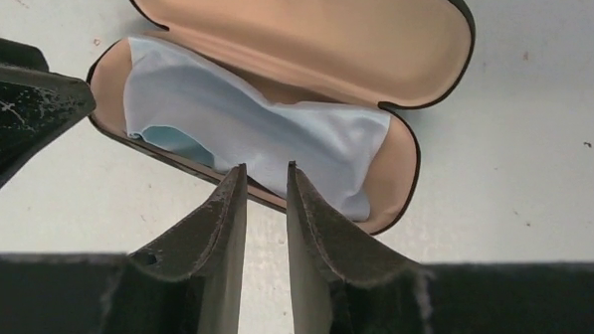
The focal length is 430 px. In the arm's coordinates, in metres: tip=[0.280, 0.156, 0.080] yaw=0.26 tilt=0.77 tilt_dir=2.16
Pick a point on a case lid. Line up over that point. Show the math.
Case lid: pixel (294, 10)
Going straight down, the gripper lands at: (295, 152)
Offset right in the image ≈ -0.002 m
Offset up in the image ≈ 0.061 m
Image right, in the arm's axes = (cos(yaw), sin(yaw)) = (cos(0.26), sin(0.26)) = (0.966, 0.257)
Image up, in the arm's axes = (-sin(yaw), cos(yaw)) = (-0.257, 0.966)
Move = offset right × image right + offset up × image up = -0.002 × (0.966, 0.257) + 0.061 × (-0.257, 0.966) = (-0.018, 0.058) m
New position = tip + move = (0.280, 0.156) + (-0.018, 0.058) = (0.262, 0.214) m
Distance to move = √((-0.018)² + 0.058²) = 0.061 m
Lined up before moving (within 0.02 m)? 0.061 ≥ 0.02, so no
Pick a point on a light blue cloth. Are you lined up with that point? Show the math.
Light blue cloth: pixel (200, 114)
Going straight down, the gripper lands at: (295, 152)
Offset right in the image ≈ -0.045 m
Offset up in the image ≈ 0.015 m
Image right, in the arm's axes = (cos(yaw), sin(yaw)) = (cos(0.26), sin(0.26)) = (0.966, 0.257)
Image up, in the arm's axes = (-sin(yaw), cos(yaw)) = (-0.257, 0.966)
Move = offset right × image right + offset up × image up = -0.045 × (0.966, 0.257) + 0.015 × (-0.257, 0.966) = (-0.047, 0.003) m
New position = tip + move = (0.280, 0.156) + (-0.047, 0.003) = (0.233, 0.159) m
Distance to move = √((-0.047)² + 0.003²) = 0.047 m
Lined up (within 0.02 m)? 0.047 ≥ 0.02, so no
